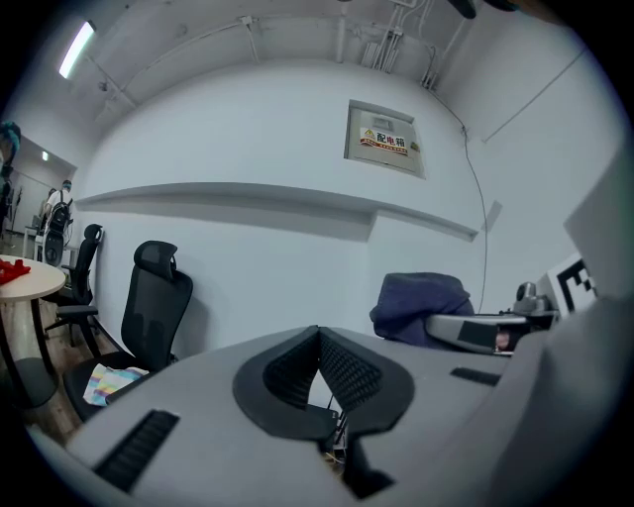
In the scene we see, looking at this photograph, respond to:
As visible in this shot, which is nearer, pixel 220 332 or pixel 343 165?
pixel 343 165

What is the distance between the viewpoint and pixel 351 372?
0.228 ft

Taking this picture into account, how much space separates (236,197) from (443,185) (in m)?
1.153

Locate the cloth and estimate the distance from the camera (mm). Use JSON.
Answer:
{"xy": [421, 301], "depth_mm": 147}

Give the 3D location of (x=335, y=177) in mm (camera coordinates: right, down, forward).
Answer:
(84, -327, 609)

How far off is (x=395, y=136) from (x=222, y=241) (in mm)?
1188

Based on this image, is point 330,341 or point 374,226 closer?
point 330,341

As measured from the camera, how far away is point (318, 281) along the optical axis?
72.5 cm

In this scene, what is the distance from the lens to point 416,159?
68.7cm

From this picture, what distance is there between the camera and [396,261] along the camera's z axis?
62.7cm

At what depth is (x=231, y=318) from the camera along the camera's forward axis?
0.702 m

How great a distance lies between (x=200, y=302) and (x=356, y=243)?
92.4cm

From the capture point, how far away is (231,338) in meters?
0.690

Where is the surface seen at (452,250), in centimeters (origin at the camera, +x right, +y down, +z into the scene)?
(72.9, -1.4, 63.9)

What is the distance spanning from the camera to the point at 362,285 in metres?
0.722

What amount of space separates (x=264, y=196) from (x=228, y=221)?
246 mm

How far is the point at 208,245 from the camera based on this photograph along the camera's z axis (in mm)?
740
